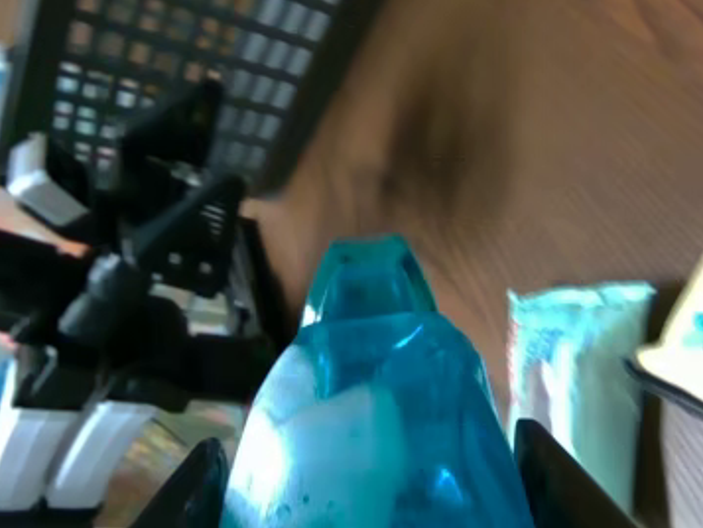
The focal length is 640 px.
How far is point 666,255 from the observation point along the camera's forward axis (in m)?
0.299

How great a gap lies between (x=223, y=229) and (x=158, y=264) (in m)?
0.043

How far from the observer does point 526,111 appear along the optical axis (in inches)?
15.46

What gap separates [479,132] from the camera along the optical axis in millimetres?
428

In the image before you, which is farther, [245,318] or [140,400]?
[245,318]

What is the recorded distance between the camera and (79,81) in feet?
1.685

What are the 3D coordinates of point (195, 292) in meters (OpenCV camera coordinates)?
(-0.097, 0.018, 0.400)

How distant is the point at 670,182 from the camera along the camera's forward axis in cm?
30.3

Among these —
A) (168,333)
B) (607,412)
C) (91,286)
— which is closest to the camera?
(607,412)

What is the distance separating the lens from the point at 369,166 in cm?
54.3

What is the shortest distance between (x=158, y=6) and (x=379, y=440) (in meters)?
0.495

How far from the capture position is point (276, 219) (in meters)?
0.686

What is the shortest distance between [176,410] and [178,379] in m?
0.029

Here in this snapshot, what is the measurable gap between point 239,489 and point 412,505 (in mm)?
25

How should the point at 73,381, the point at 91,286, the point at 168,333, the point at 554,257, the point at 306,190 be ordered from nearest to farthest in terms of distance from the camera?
the point at 554,257 < the point at 91,286 < the point at 73,381 < the point at 168,333 < the point at 306,190

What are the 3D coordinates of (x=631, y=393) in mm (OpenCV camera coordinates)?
(128, 59, 293)

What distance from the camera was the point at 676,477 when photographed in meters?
0.280

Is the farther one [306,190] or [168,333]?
[306,190]

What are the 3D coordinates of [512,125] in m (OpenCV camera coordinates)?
(0.102, -0.088, 0.401)

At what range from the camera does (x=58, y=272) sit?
44.2cm

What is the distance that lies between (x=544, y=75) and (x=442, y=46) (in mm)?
118

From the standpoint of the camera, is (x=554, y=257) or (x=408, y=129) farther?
(x=408, y=129)

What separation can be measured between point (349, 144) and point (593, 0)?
26.4 cm
